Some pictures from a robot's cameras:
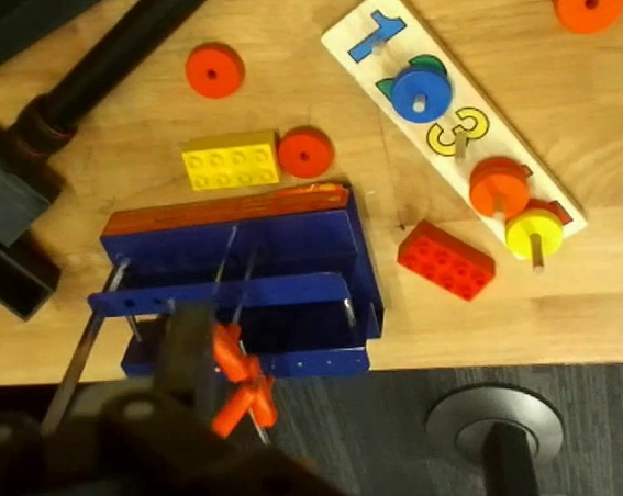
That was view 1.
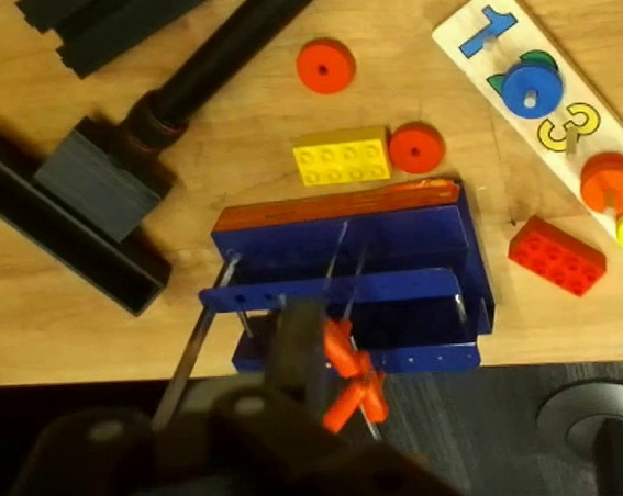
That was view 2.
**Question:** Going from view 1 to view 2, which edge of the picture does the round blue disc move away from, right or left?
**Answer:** left

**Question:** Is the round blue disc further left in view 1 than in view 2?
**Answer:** yes

